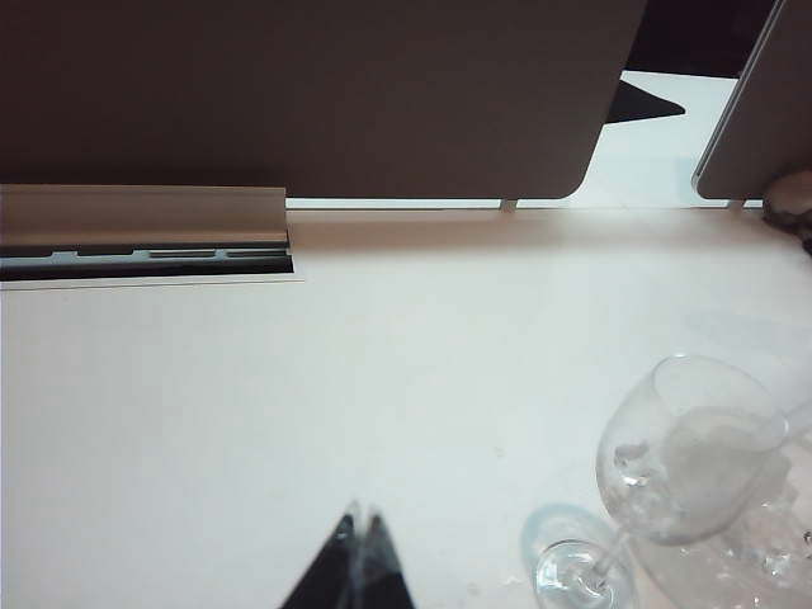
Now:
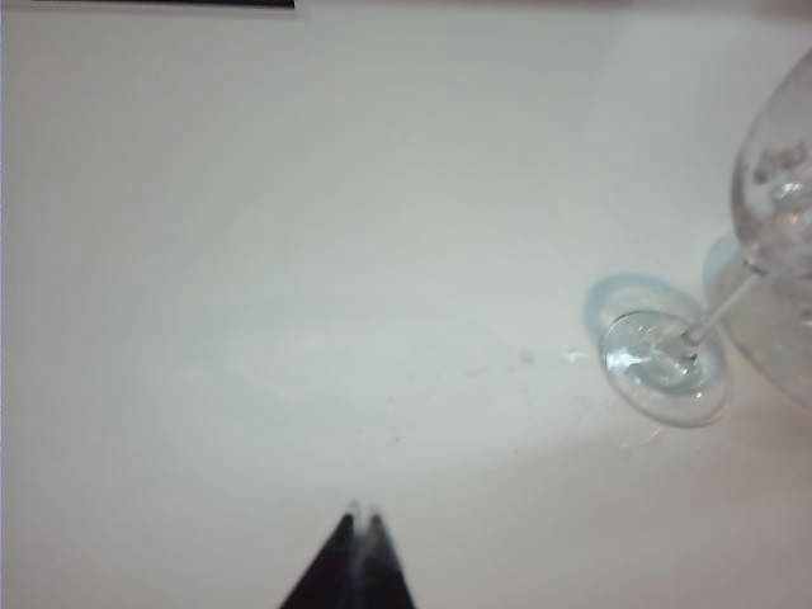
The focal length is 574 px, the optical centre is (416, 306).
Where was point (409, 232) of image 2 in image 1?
[382, 473]
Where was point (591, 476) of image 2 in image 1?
out of view
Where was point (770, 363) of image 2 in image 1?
[669, 585]
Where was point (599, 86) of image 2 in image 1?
[535, 329]
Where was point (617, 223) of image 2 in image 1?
[548, 457]
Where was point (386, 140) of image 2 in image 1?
[365, 388]
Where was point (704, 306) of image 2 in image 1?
[618, 532]
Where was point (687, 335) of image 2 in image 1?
[596, 568]
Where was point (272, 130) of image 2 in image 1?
[276, 385]
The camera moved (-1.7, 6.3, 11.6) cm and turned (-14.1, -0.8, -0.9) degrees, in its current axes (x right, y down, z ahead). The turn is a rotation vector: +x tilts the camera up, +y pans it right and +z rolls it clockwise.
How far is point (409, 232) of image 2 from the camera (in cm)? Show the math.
Match in image 1: (382, 473)
Lens distortion: small
Without the rotation = (382, 473) rotated by (14.1, 0.8, 0.9) degrees = (390, 327)
Shift in y = 327 - 232 = 95 px
Pixels from centre = 327 - 306 = 21 px
Depth = (focal length · move down - pixels from centre · move ahead) / shift = (574 · 6.3 - 21 · 11.6) / 95 = (3616.2 - 243.6) / 95 = 3372.6 / 95 = 35.5 cm
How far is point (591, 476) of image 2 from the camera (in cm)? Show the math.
Match in image 1: out of view, so can't triangulate
Depth ≈ 27.6 cm
